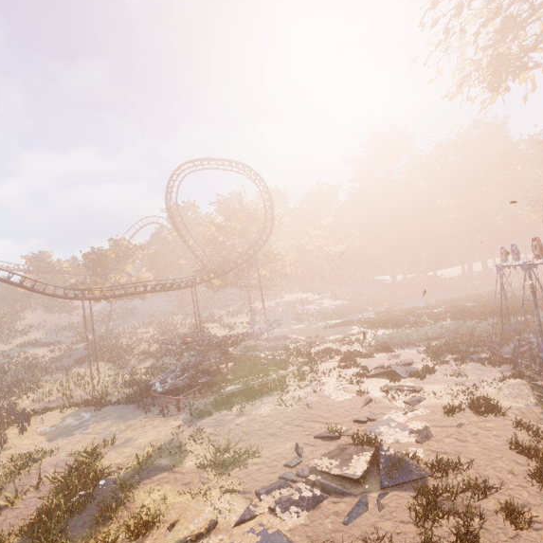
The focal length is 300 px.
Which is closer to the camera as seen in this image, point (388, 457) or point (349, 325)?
point (388, 457)

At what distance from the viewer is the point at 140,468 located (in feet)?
40.5

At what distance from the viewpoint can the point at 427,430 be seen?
12.0 meters

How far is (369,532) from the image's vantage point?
7.81 m

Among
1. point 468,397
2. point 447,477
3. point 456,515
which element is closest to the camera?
point 456,515

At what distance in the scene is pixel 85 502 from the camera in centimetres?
1095

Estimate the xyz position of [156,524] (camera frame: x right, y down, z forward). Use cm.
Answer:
(-343, 765, 920)

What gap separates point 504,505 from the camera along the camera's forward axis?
7506 mm

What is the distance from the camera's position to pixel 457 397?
48.8ft

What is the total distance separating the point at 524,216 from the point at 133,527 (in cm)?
9034

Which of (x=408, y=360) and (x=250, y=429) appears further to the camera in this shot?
(x=408, y=360)

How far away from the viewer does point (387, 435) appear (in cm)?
1232

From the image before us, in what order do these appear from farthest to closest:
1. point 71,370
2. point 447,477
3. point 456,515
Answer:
point 71,370
point 447,477
point 456,515

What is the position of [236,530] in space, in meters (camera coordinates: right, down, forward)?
(-0.99, 7.49, 8.70)

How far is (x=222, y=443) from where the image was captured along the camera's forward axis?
14.0m

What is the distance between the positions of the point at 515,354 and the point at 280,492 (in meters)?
18.5

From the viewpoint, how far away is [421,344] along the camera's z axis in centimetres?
2650

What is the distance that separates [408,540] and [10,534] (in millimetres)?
12006

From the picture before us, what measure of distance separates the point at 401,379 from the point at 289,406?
7.59 metres

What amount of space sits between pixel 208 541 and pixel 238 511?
50.8 inches

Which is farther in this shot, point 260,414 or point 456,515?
point 260,414

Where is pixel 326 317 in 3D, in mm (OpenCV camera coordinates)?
(9071, 7582, 48803)

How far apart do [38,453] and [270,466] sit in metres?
12.3
